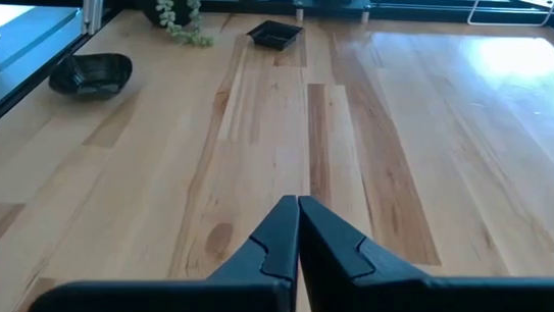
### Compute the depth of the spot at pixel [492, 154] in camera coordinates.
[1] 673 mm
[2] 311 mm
2

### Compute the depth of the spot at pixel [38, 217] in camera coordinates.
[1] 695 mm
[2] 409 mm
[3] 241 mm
3

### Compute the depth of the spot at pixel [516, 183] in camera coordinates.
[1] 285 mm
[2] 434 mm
1

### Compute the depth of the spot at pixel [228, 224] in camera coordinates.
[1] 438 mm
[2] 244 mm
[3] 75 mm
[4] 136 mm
2

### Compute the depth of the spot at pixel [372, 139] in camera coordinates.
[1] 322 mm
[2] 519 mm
1

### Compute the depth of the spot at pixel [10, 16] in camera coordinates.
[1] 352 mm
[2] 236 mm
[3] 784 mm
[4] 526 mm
4

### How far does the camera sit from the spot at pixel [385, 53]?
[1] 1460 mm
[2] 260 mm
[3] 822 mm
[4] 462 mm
4

